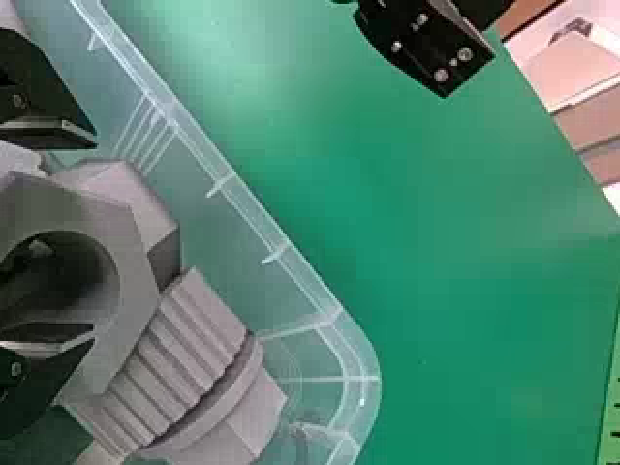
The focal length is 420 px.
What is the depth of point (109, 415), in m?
0.204
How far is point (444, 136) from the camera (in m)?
0.627
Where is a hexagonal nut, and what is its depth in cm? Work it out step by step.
Location: (113, 179)
Edges: (83, 161), (178, 260)
Size in pixels = √((178 - 83)² + (260 - 161)²) = 137 px
Actual size ≈ 8.3 cm
Depth = focal length · actual size / size in pixels = 420 · 8.3 / 137 = 25.4 cm
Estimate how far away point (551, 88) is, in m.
2.233
